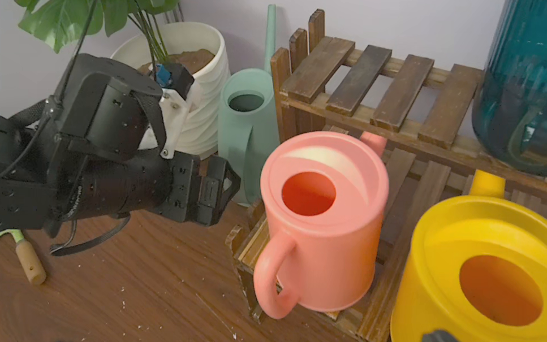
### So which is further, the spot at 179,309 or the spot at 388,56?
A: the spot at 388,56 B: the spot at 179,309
B

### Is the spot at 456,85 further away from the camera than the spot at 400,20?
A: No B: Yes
A

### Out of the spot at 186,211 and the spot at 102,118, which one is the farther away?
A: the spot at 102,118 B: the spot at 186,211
B

